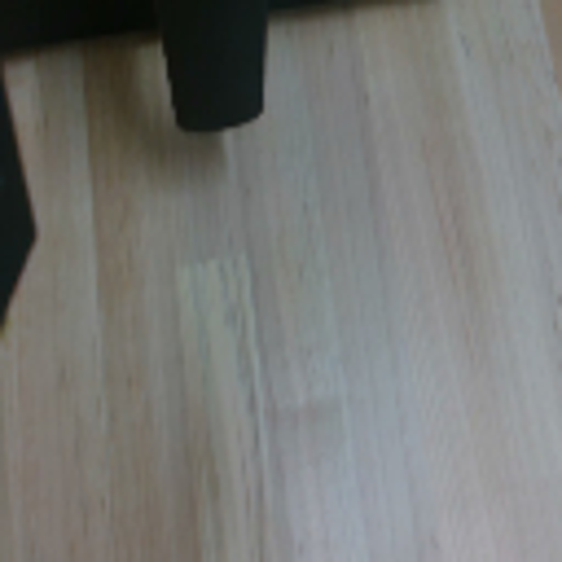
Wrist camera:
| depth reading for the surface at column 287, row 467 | 22 cm |
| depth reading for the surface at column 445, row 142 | 25 cm |
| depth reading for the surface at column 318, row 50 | 26 cm |
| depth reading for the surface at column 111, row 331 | 22 cm |
